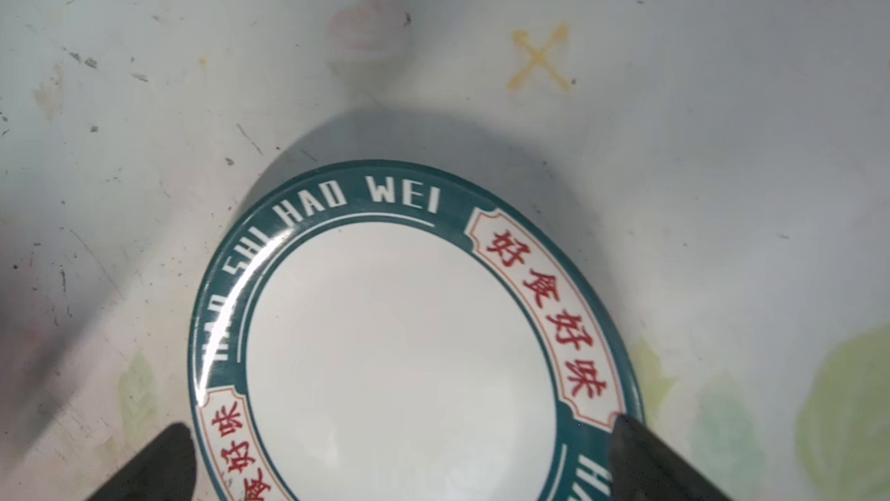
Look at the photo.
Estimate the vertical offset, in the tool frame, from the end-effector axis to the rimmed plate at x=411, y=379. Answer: 52 millimetres down
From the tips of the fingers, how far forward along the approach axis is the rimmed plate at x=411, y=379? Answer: 61 millimetres
